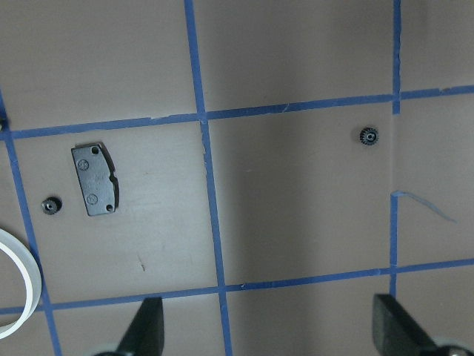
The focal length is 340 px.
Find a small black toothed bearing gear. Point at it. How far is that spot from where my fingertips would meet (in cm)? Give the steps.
Where the fingertips would meet: at (265, 302), depth: about 16.0 cm
Small black toothed bearing gear: at (369, 135), depth: about 43.4 cm
Ahead = object depth - fingertip depth = 43.4 - 16.0 = 27.4 cm
Right of the fingertips: about 15.2 cm
Down from the fingertips: about -11.3 cm
Total distance = sqrt(ahead^2 + right^2 + down^2) = sqrt(27.4^2 + 15.2^2 + (-11.3)^2) = 33.3 cm
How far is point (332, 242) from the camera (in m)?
0.47
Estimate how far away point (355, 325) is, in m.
0.50
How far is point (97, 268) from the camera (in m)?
0.46
